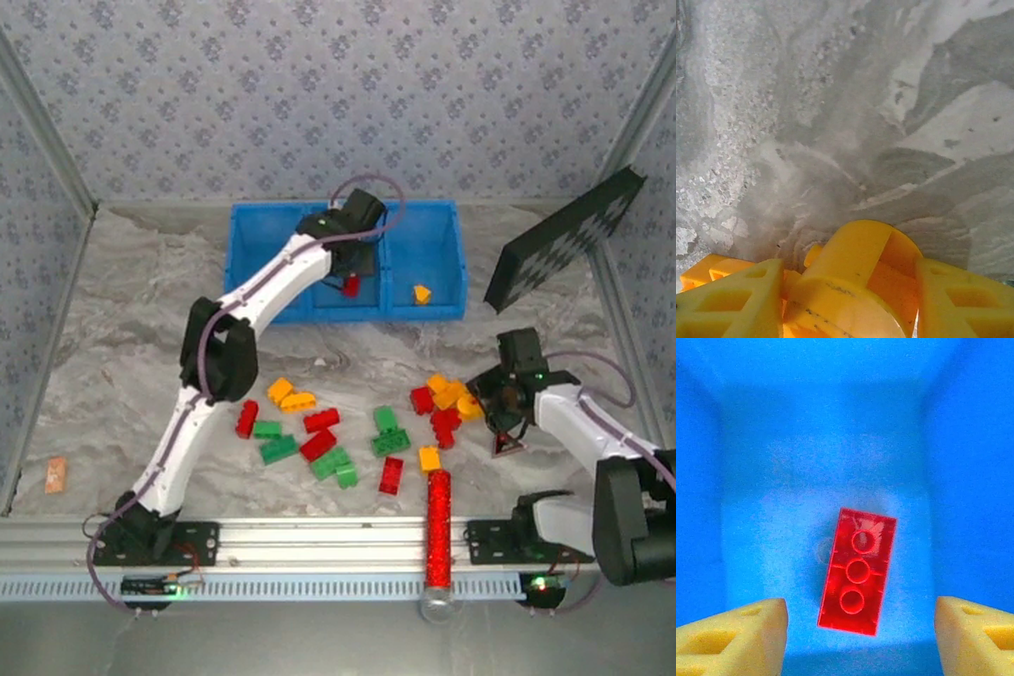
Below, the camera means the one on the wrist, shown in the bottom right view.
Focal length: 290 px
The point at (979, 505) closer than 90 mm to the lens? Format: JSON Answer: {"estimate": false}
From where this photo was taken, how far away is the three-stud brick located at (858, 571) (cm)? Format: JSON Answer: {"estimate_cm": 15}
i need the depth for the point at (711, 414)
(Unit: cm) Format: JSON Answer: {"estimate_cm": 17}
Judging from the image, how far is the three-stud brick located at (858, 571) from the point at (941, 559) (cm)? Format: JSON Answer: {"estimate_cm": 5}
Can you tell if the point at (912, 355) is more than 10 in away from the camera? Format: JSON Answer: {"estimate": false}
